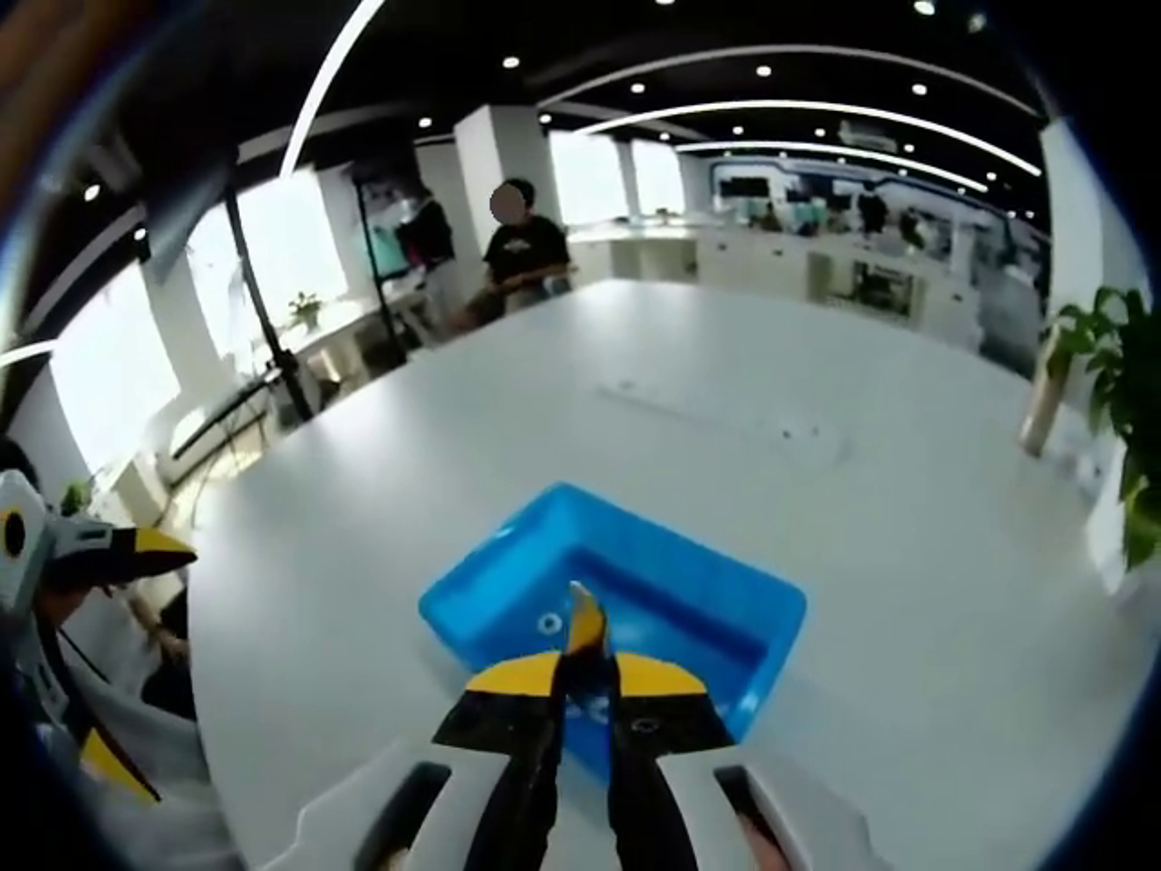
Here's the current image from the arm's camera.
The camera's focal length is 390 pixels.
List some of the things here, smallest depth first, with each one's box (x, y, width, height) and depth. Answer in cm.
1. blue plastic tray: [419, 484, 386, 296]; 22.3 cm
2. small metal nut: [537, 612, 27, 23]; 22.6 cm
3. white cabinet: [697, 230, 110, 69]; 192.2 cm
4. green potted plant: [290, 292, 33, 38]; 213.5 cm
5. white cabinet: [570, 241, 50, 46]; 260.2 cm
6. computer monitor: [798, 172, 35, 28]; 303.8 cm
7. computer monitor: [718, 176, 53, 24]; 332.9 cm

